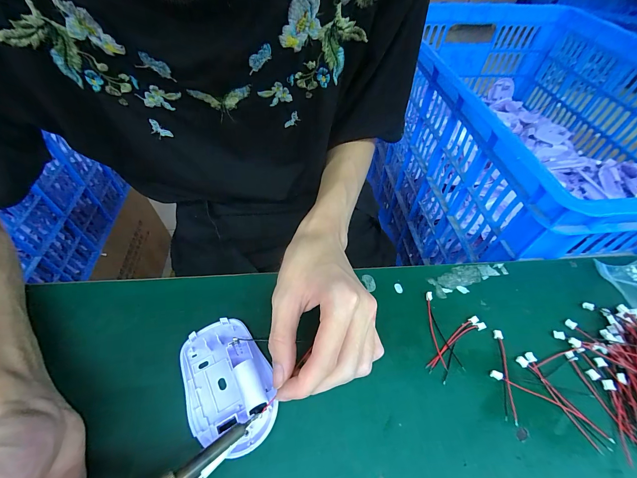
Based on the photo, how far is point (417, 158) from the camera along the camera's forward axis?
537mm

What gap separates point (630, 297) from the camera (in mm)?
264

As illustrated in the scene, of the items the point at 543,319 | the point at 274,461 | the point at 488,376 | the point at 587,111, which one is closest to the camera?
the point at 274,461

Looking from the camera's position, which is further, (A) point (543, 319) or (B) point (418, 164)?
(B) point (418, 164)

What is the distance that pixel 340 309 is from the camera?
18.3 cm

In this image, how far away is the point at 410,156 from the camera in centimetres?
56.8

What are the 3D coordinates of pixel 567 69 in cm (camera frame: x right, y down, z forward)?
(58.6, -39.8, 65.6)

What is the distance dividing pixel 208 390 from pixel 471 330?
0.23m

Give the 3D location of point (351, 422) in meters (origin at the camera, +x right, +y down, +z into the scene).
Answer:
(0.024, 0.132, 0.201)

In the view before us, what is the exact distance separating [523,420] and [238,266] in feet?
1.06

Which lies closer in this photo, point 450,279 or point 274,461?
point 274,461

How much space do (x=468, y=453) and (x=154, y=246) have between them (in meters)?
1.09

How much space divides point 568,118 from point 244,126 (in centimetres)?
77.5

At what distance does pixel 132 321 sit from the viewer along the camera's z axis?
244mm

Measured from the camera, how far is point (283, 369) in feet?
0.65

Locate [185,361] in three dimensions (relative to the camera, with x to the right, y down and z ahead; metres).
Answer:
(-0.105, 0.097, 0.221)

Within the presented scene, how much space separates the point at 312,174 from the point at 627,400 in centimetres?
34.6

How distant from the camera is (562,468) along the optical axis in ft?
0.61

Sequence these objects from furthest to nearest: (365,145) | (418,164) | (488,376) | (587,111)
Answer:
(587,111) → (418,164) → (365,145) → (488,376)

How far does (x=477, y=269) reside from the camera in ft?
0.95

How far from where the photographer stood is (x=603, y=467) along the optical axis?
0.19 m

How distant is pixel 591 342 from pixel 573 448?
0.297 ft

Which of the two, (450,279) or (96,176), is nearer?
(450,279)
